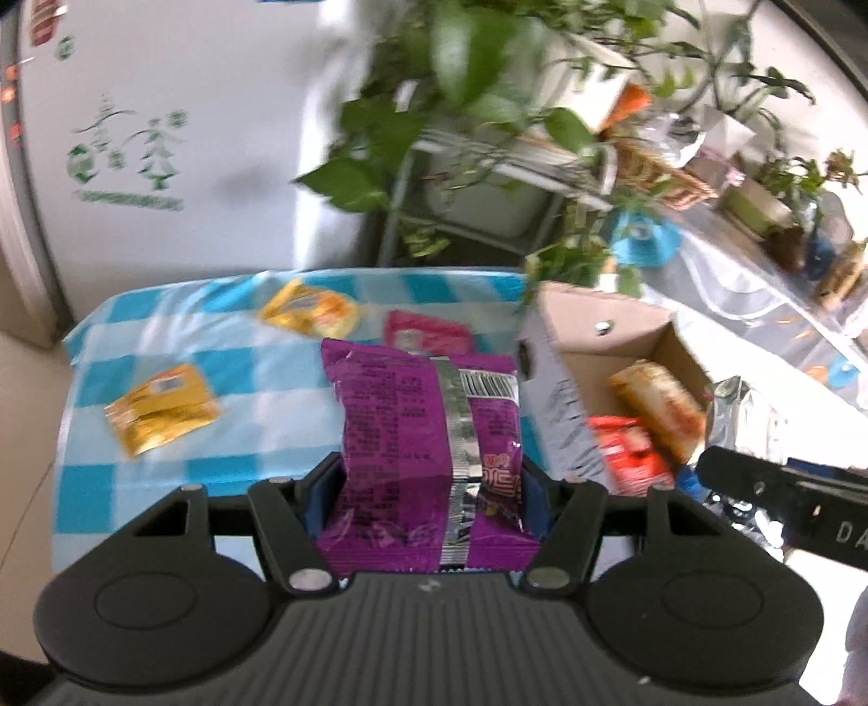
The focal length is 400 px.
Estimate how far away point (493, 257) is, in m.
0.846
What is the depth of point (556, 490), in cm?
10.1
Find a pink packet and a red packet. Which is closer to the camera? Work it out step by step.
Pink packet: pixel (429, 337), depth ~ 37.4 cm
Red packet: pixel (630, 451), depth ~ 28.5 cm
Compare the depths: 28.5 < 37.4
Closer to the camera: red packet
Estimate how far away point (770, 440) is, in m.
0.136
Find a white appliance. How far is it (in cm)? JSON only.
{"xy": [163, 136], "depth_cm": 30.7}
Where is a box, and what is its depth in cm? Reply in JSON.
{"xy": [602, 326], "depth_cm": 38.5}
